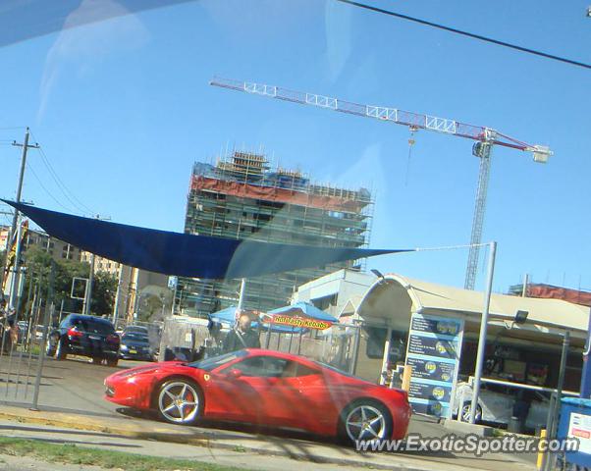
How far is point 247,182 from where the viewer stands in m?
17.5

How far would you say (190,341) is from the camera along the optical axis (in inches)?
789

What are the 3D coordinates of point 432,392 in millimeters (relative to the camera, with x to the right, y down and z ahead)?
(3354, 3859, 18344)

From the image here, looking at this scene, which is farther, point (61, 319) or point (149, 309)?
point (149, 309)

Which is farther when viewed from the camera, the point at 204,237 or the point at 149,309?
the point at 149,309

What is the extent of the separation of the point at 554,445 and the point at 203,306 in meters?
9.46

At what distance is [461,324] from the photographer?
59.7 ft

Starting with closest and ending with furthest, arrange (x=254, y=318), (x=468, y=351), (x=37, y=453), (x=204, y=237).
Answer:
(x=37, y=453), (x=204, y=237), (x=254, y=318), (x=468, y=351)

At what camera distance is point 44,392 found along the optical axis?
1298cm

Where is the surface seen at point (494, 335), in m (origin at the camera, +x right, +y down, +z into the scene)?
(5.52, 2.77, 20.80)

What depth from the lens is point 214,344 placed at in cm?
1814

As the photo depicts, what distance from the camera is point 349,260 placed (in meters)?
12.8

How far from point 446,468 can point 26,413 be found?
571 centimetres

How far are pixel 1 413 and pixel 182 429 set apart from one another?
2.40m

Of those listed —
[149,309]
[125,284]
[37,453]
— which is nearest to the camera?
[37,453]

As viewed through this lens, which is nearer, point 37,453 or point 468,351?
point 37,453

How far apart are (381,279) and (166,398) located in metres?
10.4

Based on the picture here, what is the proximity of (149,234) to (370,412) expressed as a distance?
13.8ft

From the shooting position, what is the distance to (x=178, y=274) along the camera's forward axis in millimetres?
12078

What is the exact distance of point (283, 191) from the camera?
18312mm

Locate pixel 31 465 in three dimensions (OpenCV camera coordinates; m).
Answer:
(-2.61, 2.28, 7.42)

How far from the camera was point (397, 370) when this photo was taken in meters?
20.2

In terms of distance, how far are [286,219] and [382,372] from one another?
23.3ft
